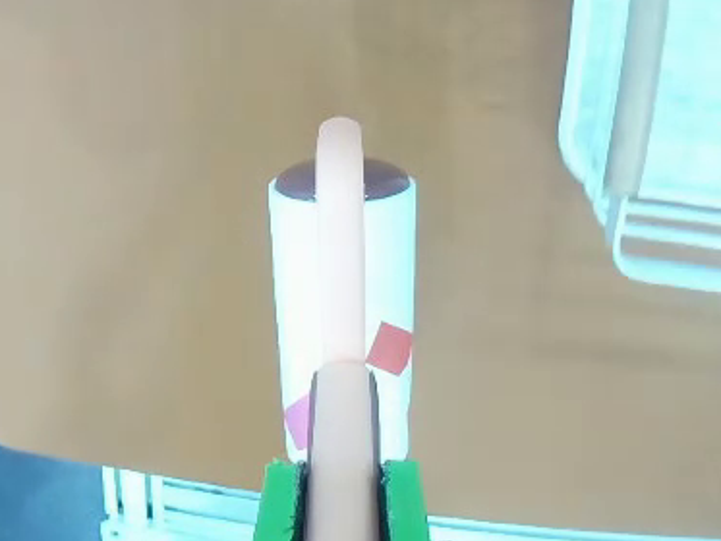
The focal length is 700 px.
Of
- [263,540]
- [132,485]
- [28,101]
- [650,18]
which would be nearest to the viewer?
[263,540]

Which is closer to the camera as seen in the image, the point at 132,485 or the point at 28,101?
the point at 28,101

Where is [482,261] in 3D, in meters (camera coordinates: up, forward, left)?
(0.005, 0.401, -0.070)

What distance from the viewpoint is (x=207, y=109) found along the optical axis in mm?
383

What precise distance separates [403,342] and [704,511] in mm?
377

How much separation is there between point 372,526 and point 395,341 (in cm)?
8.4

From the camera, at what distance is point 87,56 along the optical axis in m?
0.376

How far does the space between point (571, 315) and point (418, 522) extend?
31.0cm

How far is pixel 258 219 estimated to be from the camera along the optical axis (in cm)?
40.3

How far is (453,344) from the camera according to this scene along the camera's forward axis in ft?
1.383

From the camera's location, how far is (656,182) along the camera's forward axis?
1.231 ft

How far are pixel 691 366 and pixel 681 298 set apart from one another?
4.9 centimetres

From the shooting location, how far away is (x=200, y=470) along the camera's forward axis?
0.469m

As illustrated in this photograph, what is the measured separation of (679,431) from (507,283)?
16.5 centimetres

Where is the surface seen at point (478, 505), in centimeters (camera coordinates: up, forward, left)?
(-16.1, 46.2, -8.3)

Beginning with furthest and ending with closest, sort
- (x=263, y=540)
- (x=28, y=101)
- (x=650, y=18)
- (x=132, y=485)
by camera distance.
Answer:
(x=132, y=485), (x=28, y=101), (x=650, y=18), (x=263, y=540)

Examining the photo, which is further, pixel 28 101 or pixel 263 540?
pixel 28 101

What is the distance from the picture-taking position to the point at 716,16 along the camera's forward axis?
0.340m

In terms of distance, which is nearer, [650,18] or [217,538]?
[650,18]

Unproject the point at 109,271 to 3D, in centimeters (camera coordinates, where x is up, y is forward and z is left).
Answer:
(0.1, 42.1, 15.7)

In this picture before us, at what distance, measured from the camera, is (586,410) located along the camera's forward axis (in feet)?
1.411

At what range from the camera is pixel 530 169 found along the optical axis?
38.0 cm

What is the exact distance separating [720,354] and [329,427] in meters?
0.352
